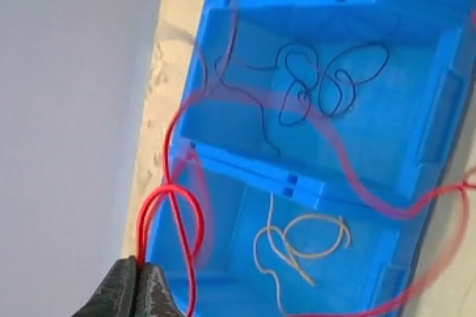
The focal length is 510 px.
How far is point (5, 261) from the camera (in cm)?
75.5
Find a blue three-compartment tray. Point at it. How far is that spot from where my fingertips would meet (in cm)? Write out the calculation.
Where the fingertips would meet: pixel (138, 269), depth ≈ 14.8 cm
Blue three-compartment tray: pixel (361, 39), depth ≈ 47.1 cm
Forward = object depth - fingertip depth = 47.1 - 14.8 = 32.3 cm
Right of the fingertips ≈ 18.8 cm
Down from the fingertips ≈ -15.9 cm
Straight-line distance = √(forward² + right² + down²) = √(32.3² + 18.8² + (-15.9)²) = 40.6 cm
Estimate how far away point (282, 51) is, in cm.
55.4
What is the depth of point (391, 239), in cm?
38.7
